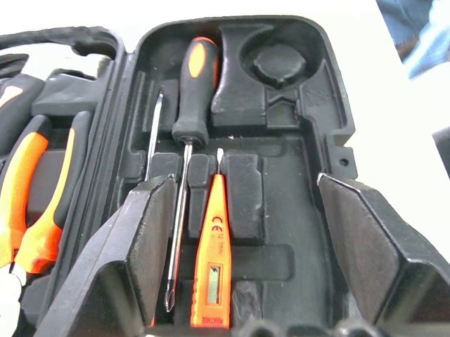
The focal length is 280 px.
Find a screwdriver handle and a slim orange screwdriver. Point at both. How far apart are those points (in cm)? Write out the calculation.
Screwdriver handle: pixel (199, 77), depth ≈ 19.1 cm
Slim orange screwdriver: pixel (209, 312), depth ≈ 12.4 cm
Offset across the image ≈ 12.8 cm
Depth offset = 19.1 − 12.4 = 6.7 cm
Straight-line distance = √(offset across the image² + depth offset²) = √(12.8² + 6.7²) = 14.4 cm
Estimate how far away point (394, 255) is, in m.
0.063
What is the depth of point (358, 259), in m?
0.080
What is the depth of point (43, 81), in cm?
20.8
